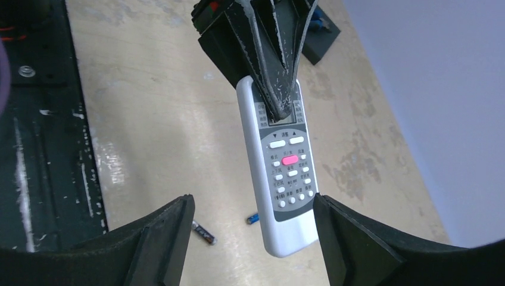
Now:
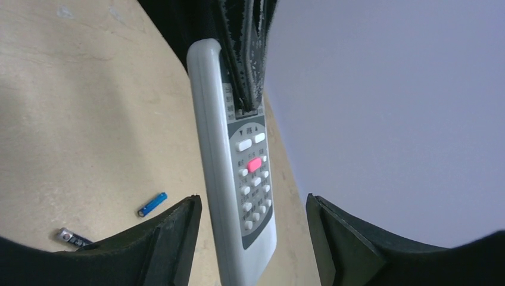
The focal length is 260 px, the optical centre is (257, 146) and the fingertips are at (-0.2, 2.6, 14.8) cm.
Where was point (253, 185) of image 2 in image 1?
[288, 175]
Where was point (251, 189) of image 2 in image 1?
[285, 177]
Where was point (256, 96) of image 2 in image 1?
[283, 109]
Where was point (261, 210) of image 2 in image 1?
[298, 196]
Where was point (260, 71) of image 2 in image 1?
[287, 91]
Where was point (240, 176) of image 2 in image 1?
[273, 166]
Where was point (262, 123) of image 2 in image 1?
[302, 129]
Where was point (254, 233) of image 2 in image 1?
[291, 212]
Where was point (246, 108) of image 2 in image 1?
[276, 118]
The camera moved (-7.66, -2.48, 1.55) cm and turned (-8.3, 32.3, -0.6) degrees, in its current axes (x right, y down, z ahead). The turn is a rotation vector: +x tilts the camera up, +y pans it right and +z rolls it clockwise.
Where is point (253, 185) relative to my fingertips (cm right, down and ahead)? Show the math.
Same point in image 1: (288, 175)
Lens distortion: small
With the camera's turn undone = (288, 175) rotated by (8.3, -32.3, 0.6) degrees = (133, 137)
Disparity in x = 133 - 253 = -120 px
Pixels from centre = 133 - 257 = -124 px
Depth = (focal length * move right - pixels from centre * move ahead) / disparity = (260 * (-7.66) - (-124) * 1.55) / (-120) = (-1991.6 - (-192.2)) / (-120) = -1799.4 / (-120) = 15.0 cm
Right of the camera = (x - centre x) * depth / focal length = (253 - 257) * 15.0 / 260 = -0.2 cm
Down from the camera = (y - centre y) * depth / focal length = (185 - 146) * 15.0 / 260 = 2.2 cm
From the fingertips = (right, down, depth) - fingertips = (-0.2, 2.2, 15.0) - (-0.2, 2.6, 14.8) = (0.0, -0.4, 0.2) cm
Would the fingertips close on that exact spot? yes
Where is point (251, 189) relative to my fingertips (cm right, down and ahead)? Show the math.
Same point in image 1: (285, 177)
Lens distortion: small
With the camera's turn undone = (285, 177) rotated by (8.3, -32.3, 0.6) degrees = (129, 139)
Disparity in x = 129 - 251 = -122 px
Pixels from centre = 129 - 257 = -128 px
Depth = (focal length * move right - pixels from centre * move ahead) / disparity = (260 * (-7.66) - (-128) * 1.55) / (-122) = (-1991.6 - (-198.4)) / (-122) = -1793.2 / (-122) = 14.7 cm
Right of the camera = (x - centre x) * depth / focal length = (251 - 257) * 14.7 / 260 = -0.3 cm
Down from the camera = (y - centre y) * depth / focal length = (189 - 146) * 14.7 / 260 = 2.4 cm
From the fingertips = (right, down, depth) - fingertips = (-0.3, 2.4, 14.7) - (-0.2, 2.6, 14.8) = (-0.1, -0.2, -0.1) cm
Would the fingertips close on that exact spot? yes
